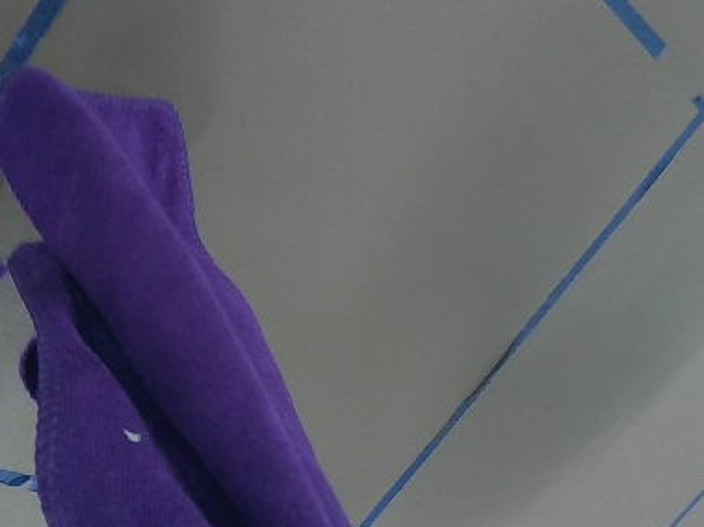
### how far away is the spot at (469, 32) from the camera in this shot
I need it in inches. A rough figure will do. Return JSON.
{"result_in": 18}

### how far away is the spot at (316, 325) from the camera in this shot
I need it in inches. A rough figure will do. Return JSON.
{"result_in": 20}

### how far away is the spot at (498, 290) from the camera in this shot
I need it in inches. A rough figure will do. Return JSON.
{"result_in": 23}

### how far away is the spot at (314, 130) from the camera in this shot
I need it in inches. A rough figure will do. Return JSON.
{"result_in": 17}

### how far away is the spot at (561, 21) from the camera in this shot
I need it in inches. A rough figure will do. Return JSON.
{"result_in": 19}

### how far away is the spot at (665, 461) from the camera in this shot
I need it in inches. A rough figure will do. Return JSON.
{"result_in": 32}

